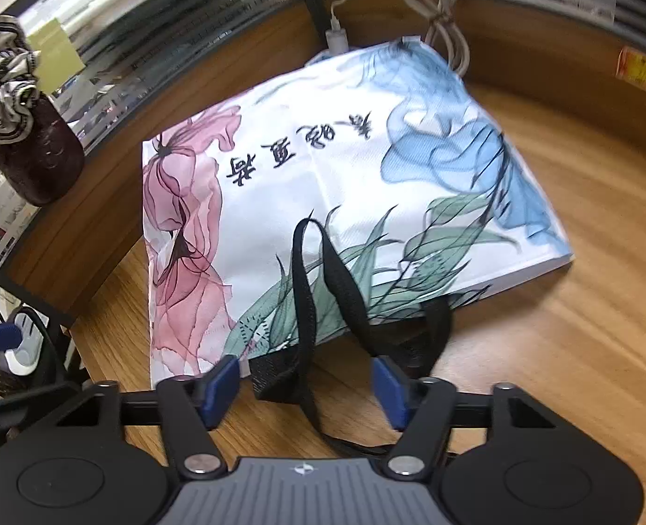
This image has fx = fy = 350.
[request] How much distance separates the camera from the surface at (366, 280)? Roughly is fine.
[reply] I'd estimate 193 mm.
[request] please estimate depth for the surface at (214, 164)
Roughly is fine.
[reply] Around 250 mm.
[request] Need depth of the surface at (298, 125) from the camera. Roughly is fine.
[reply] It's 242 mm away.
